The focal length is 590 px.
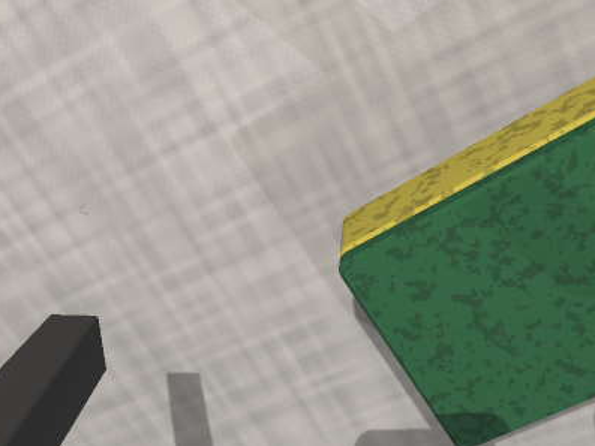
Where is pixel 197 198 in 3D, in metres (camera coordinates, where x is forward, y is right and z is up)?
(0.149, -0.025, 0.006)

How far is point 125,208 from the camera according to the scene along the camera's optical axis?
152 millimetres

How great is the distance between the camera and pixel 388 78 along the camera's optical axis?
133mm

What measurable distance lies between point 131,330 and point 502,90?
116 millimetres

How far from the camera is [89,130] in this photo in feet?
0.477

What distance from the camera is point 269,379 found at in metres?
0.167

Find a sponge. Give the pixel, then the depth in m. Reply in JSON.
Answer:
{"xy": [588, 237], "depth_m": 0.111}

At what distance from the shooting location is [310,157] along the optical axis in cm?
14.2

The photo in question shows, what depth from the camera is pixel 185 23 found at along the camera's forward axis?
0.134 m

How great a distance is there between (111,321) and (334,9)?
0.336 feet

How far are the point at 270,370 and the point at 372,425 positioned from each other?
34 mm

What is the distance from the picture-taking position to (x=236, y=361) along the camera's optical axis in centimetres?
16.6

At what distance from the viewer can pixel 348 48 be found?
132 millimetres

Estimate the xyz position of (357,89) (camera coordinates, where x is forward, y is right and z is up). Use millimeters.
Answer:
(135, 14, 31)
